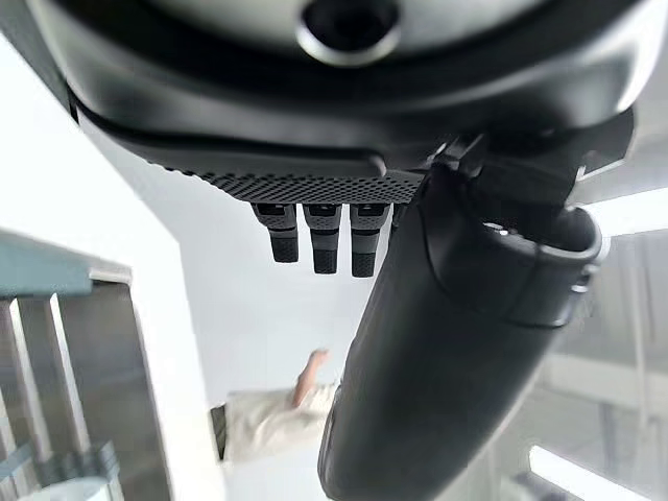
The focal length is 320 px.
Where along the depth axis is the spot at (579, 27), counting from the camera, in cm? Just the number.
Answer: 4.3
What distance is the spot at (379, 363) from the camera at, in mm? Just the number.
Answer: 74
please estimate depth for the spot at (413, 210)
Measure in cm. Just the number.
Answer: 6.3
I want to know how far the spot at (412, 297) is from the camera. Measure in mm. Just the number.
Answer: 64
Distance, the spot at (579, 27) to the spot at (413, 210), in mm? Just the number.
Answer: 35
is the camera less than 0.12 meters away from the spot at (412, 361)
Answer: Yes.
